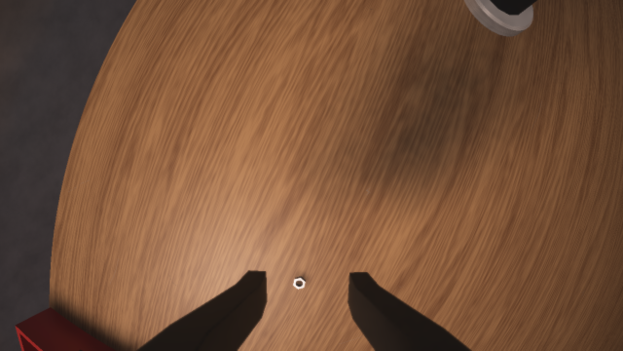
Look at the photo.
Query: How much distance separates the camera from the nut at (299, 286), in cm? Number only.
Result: 23.9
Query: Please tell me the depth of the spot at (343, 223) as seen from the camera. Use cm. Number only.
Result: 24.0
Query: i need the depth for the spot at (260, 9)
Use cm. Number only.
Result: 23.9
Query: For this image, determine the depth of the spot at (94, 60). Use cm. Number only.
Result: 37.9
